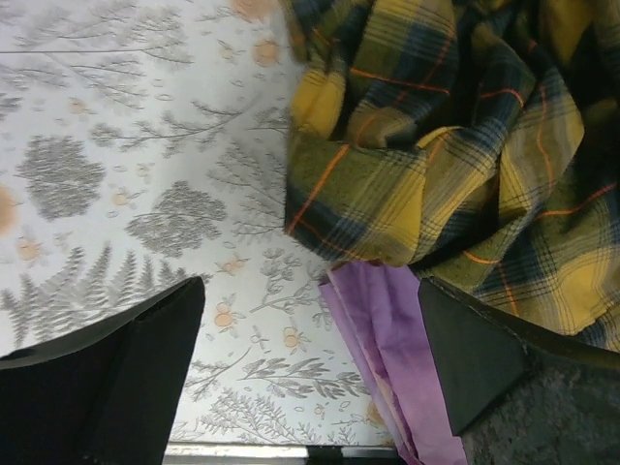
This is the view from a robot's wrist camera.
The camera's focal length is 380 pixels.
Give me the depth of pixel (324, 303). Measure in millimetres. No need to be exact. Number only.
313
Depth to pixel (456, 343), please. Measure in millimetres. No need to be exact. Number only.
113
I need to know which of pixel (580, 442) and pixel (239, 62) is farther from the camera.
pixel (239, 62)
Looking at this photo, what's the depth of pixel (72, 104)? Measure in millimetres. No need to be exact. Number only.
275
